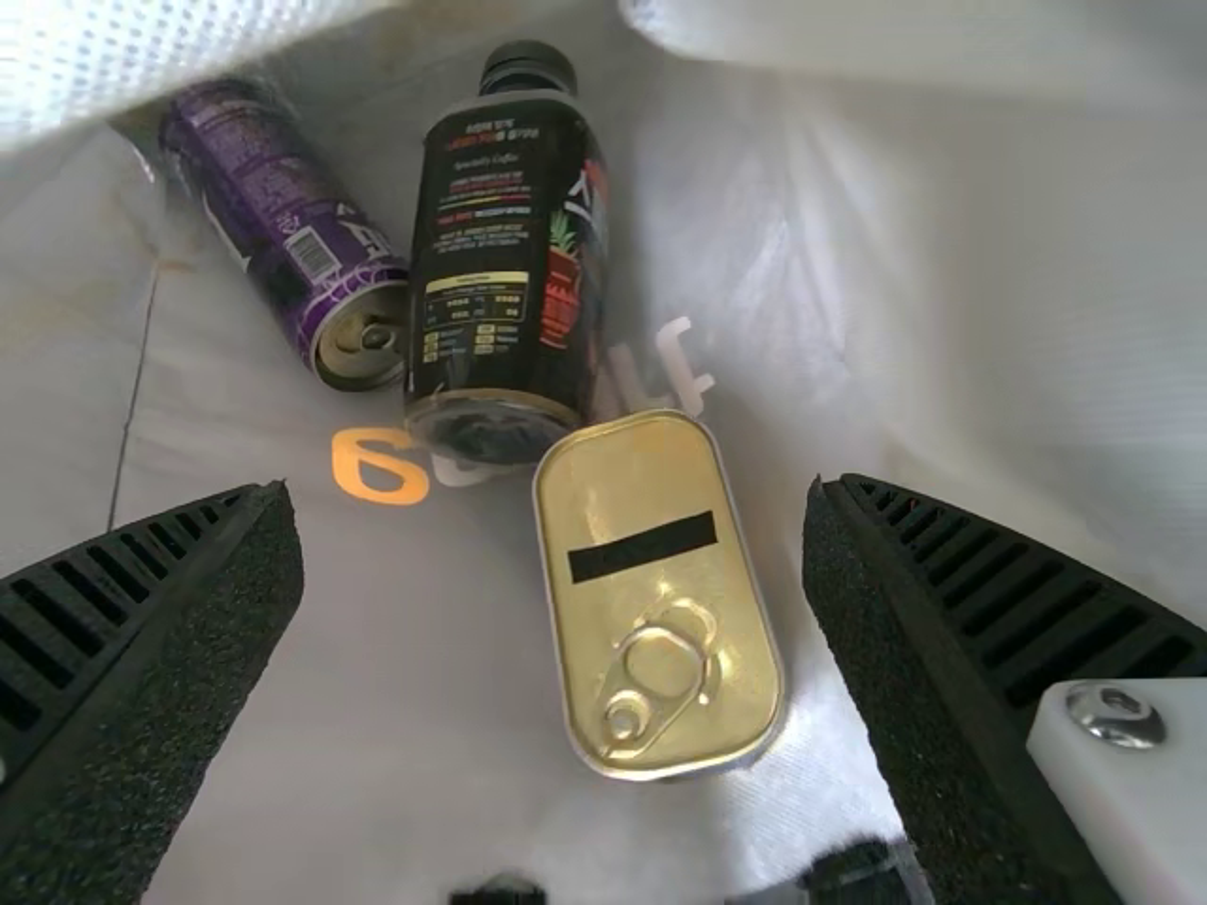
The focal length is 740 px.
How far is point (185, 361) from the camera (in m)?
0.328
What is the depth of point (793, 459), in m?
0.259
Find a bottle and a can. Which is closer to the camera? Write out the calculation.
Bottle: at (508, 266), depth: about 24.3 cm
Can: at (285, 215), depth: about 31.0 cm
Compare the depths: 24.3 < 31.0
Closer to the camera: bottle
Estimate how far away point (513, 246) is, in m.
0.247
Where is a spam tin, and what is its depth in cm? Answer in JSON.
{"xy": [661, 604], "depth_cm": 20.6}
